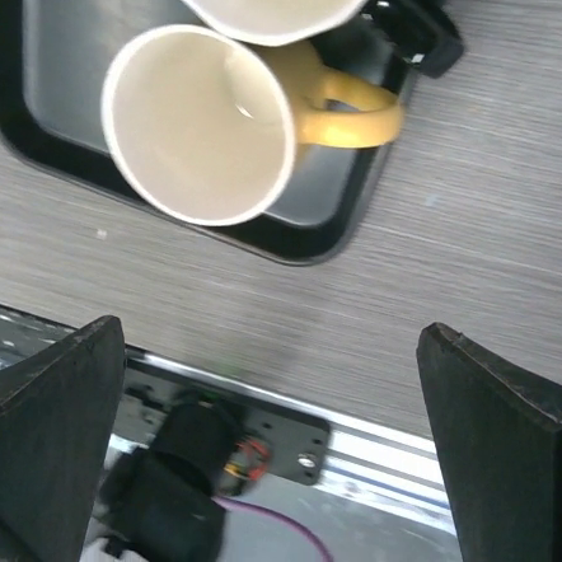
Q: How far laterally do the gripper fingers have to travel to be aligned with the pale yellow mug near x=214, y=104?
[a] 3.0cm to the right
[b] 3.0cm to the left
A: [b] 3.0cm to the left
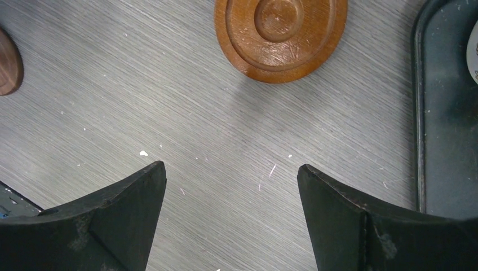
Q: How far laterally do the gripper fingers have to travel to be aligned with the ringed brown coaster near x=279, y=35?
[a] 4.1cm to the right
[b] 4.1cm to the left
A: [a] 4.1cm to the right
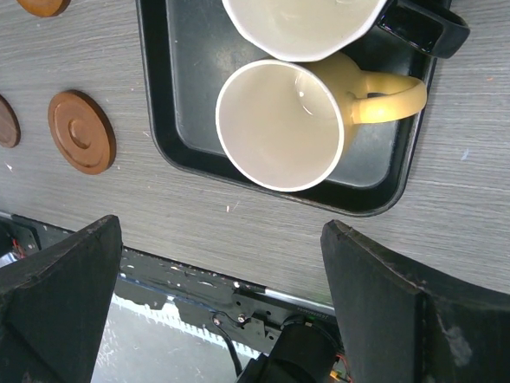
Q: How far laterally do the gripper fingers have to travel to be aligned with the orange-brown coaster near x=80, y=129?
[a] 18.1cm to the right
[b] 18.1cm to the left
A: [b] 18.1cm to the left
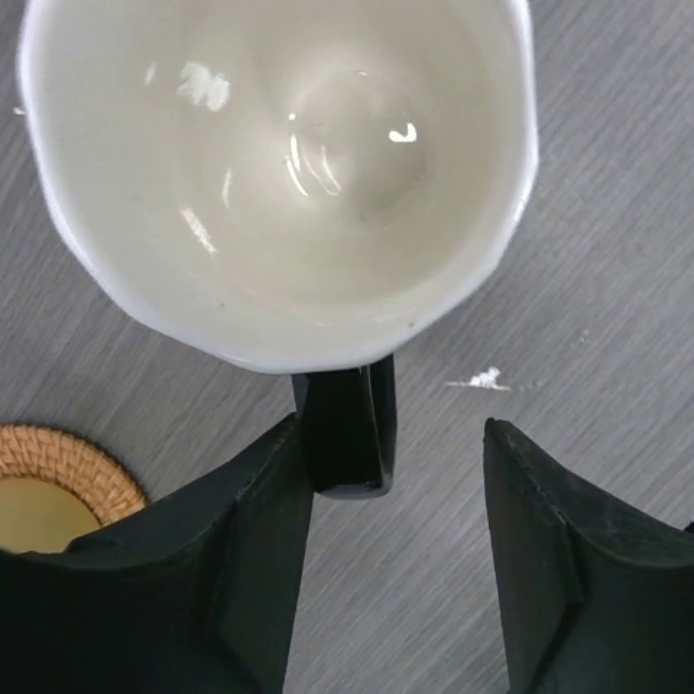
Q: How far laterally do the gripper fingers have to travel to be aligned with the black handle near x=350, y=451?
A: 1.0cm to the left.
